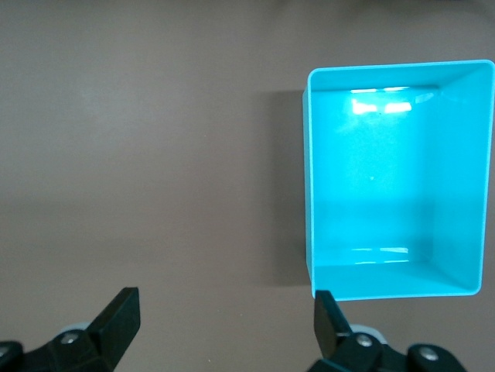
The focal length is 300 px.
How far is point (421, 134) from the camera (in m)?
0.488
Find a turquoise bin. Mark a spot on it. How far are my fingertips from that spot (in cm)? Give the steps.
Where the fingertips would meet: at (229, 296), depth ~ 16.4 cm
Turquoise bin: at (397, 135), depth ~ 48.9 cm
Forward = object depth - fingertip depth = 48.9 - 16.4 = 32.5 cm
Right of the fingertips ~ 25.5 cm
Down from the fingertips ~ -14.5 cm
Distance = sqrt(forward**2 + right**2 + down**2) = sqrt(32.5**2 + 25.5**2 + (-14.5)**2) = 43.8 cm
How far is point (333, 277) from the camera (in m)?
0.480
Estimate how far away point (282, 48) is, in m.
0.472
